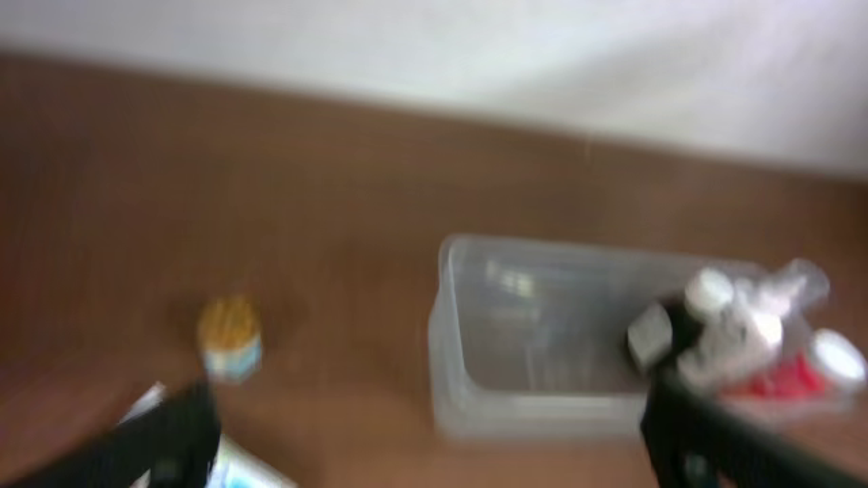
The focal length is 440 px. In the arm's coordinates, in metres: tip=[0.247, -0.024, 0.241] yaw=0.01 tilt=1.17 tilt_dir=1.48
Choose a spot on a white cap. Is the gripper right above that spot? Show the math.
White cap: at (709, 292)
Spot straight below the gripper: below the picture
Offset right in the picture: about 0.258 m
Offset up in the picture: about 0.159 m
Picture right, in the arm's axes = (cos(yaw), sin(yaw)) = (cos(0.01), sin(0.01)) = (1.000, 0.010)
Picture up, in the arm's axes = (-sin(yaw), cos(yaw)) = (-0.010, 1.000)
Move = offset right * picture right + offset up * picture up = 0.258 * (1.000, 0.010) + 0.159 * (-0.010, 1.000) = (0.256, 0.162) m
Target = tip + move = (0.247, -0.024) + (0.256, 0.162) = (0.503, 0.138) m
Distance to move = sqrt(0.256^2 + 0.162^2) = 0.303 m
Lined up (within 0.02 m)? 0.303 >= 0.02, so no
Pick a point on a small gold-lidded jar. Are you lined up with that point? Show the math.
Small gold-lidded jar: at (231, 340)
Spot straight below the gripper: below the picture
Offset right in the picture: about -0.095 m
Offset up in the picture: about 0.108 m
Picture right, in the arm's axes = (cos(yaw), sin(yaw)) = (cos(0.01), sin(0.01)) = (1.000, 0.010)
Picture up, in the arm's axes = (-sin(yaw), cos(yaw)) = (-0.010, 1.000)
Move = offset right * picture right + offset up * picture up = -0.095 * (1.000, 0.010) + 0.108 * (-0.010, 1.000) = (-0.096, 0.107) m
Target = tip + move = (0.247, -0.024) + (-0.096, 0.107) = (0.151, 0.083) m
Distance to move = sqrt((-0.096)^2 + 0.107^2) = 0.144 m
Lined up (within 0.02 m)? 0.144 >= 0.02, so no
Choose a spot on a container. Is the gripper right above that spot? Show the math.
Container: at (540, 302)
Spot straight below the gripper: below the picture
Offset right in the picture: about 0.155 m
Offset up in the picture: about 0.188 m
Picture right, in the arm's axes = (cos(yaw), sin(yaw)) = (cos(0.01), sin(0.01)) = (1.000, 0.010)
Picture up, in the arm's axes = (-sin(yaw), cos(yaw)) = (-0.010, 1.000)
Move = offset right * picture right + offset up * picture up = 0.155 * (1.000, 0.010) + 0.188 * (-0.010, 1.000) = (0.153, 0.190) m
Target = tip + move = (0.247, -0.024) + (0.153, 0.190) = (0.400, 0.166) m
Distance to move = sqrt(0.153^2 + 0.190^2) = 0.244 m
Lined up (within 0.02 m)? 0.244 >= 0.02, so no
